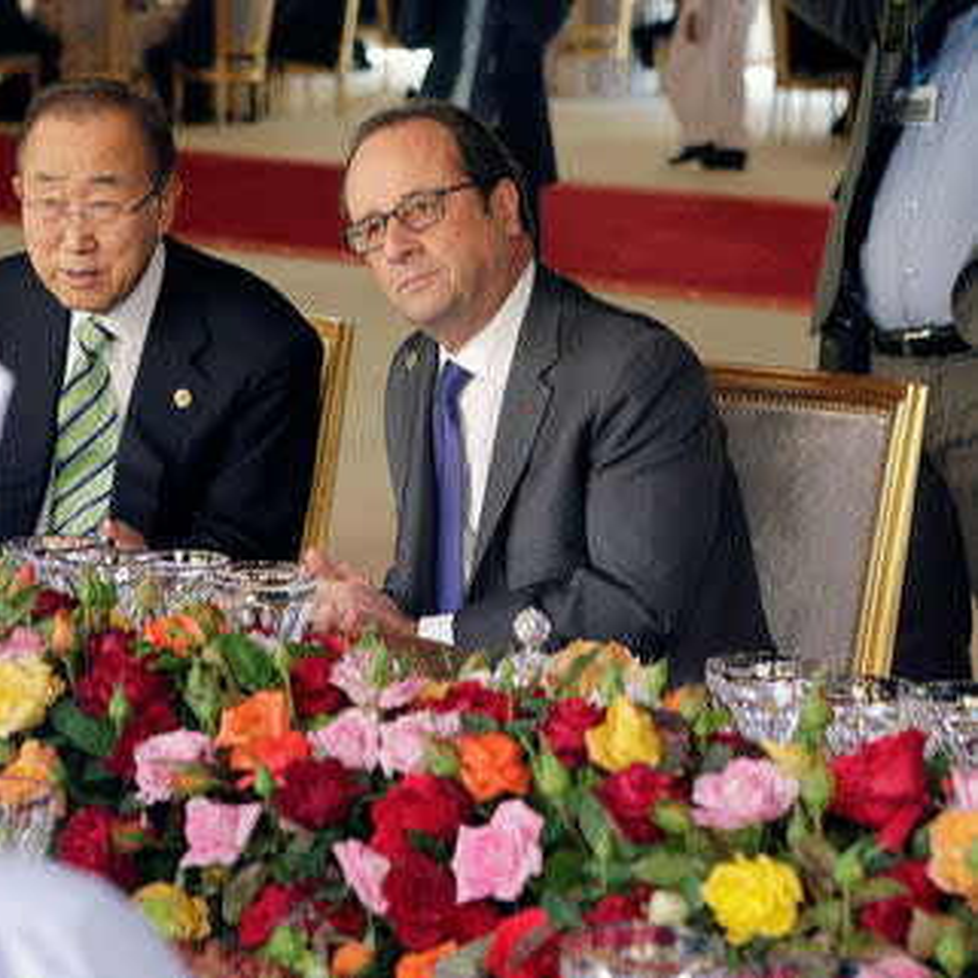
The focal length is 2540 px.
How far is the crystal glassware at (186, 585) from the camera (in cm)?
257.6
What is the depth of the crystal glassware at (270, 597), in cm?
249.6
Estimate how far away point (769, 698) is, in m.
2.22
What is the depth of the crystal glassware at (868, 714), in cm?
221.7
